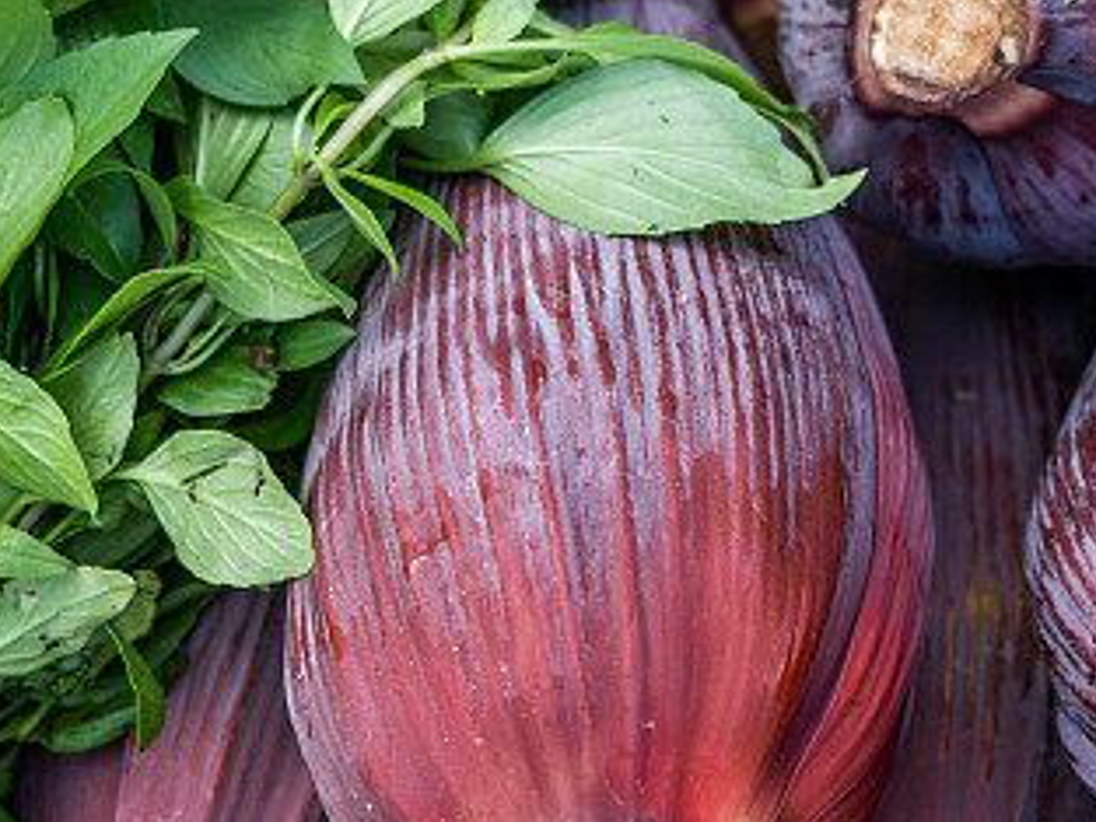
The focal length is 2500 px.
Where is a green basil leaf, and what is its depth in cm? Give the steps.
Position in the image: (653, 155)
Edge pixels: (484, 138), (856, 176)
Span in the image = √((856 - 484)² + (176 - 138)²) = 374 px
Real span ≈ 6.6 cm
Distance from the camera = focal length × real span / span in the image = 2500 × 6.6 / 374 = 44.1 cm
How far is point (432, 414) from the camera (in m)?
0.426
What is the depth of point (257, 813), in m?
0.470
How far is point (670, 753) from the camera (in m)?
0.403
